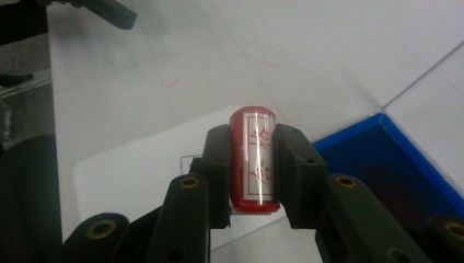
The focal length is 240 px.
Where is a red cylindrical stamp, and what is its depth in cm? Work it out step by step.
Position in the image: (253, 183)
Edge pixels: (254, 106), (255, 213)
Apparent size = sqrt((255 - 254)^2 + (213 - 106)^2) = 107 px
Actual size: about 4.3 cm
Distance = focal length * actual size / apparent size = 240 * 4.3 / 107 = 9.6 cm
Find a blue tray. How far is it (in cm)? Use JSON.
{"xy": [368, 151], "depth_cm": 18.2}
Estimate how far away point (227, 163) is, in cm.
7.8
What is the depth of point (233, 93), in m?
0.232
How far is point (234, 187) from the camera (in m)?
0.091
